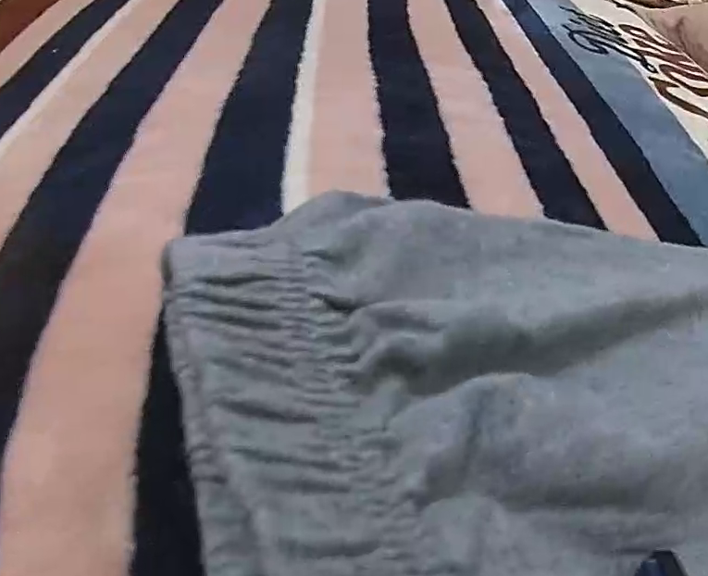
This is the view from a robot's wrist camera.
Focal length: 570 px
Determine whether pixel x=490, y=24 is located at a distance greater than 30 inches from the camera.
no
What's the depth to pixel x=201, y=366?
approximately 11.5 centimetres
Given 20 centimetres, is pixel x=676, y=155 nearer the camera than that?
no
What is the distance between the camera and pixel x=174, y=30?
approximately 32.5 centimetres
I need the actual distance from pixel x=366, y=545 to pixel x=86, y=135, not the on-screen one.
approximately 21.3 centimetres
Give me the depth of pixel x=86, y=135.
approximately 22.4 centimetres
